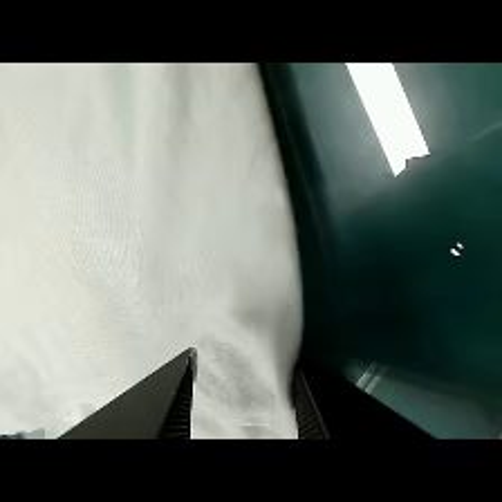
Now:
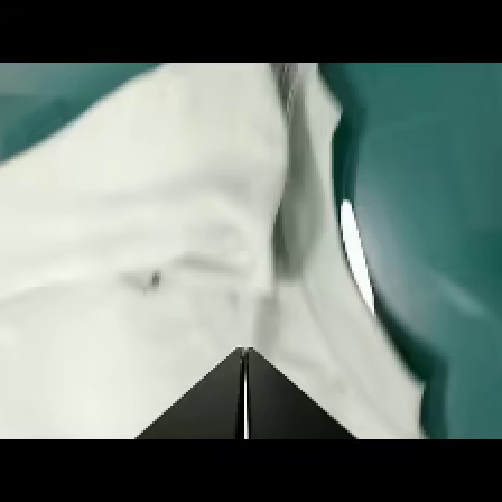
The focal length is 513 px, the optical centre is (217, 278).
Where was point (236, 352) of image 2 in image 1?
on the gripper
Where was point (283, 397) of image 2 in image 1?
on the gripper
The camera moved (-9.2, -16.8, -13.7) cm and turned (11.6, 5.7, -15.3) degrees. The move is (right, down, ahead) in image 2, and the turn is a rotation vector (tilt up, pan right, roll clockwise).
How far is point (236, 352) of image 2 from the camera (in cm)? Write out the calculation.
Same point in image 1: it moves with the camera, so can't triangulate
Depth ≈ 16.2 cm
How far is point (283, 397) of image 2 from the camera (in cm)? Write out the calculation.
Same point in image 1: it moves with the camera, so can't triangulate
Depth ≈ 12.5 cm
